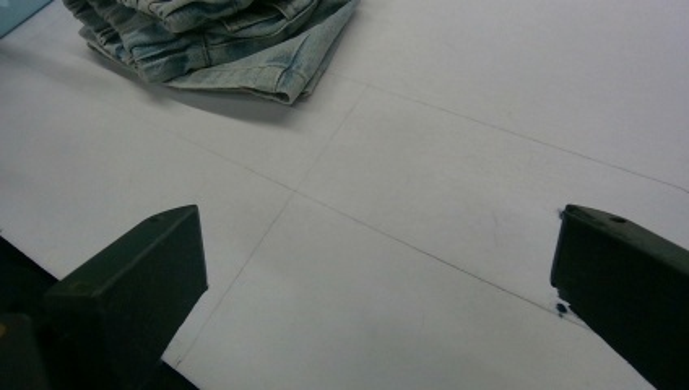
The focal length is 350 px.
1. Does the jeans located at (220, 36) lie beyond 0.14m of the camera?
yes
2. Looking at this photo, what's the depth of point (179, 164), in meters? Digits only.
0.229
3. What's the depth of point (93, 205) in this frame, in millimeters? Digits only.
221
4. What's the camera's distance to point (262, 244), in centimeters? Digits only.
19.6
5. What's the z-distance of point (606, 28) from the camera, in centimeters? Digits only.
24.4
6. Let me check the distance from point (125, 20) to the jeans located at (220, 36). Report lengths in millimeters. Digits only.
65
